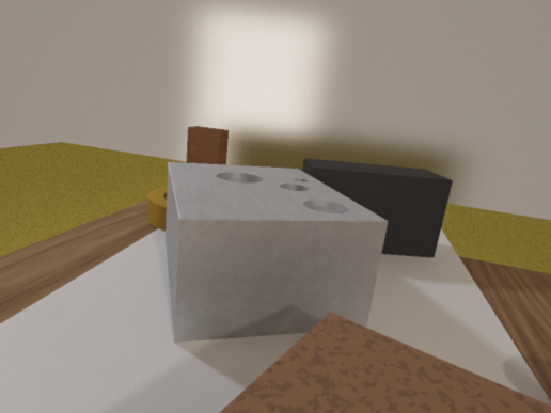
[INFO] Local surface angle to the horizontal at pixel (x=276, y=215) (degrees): 1°
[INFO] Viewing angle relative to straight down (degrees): 74°
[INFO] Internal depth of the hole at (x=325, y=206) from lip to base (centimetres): 0.4 cm
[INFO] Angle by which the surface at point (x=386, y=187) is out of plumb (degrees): 0°
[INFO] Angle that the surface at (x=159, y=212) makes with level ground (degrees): 90°
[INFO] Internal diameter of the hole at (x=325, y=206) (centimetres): 2.8 cm
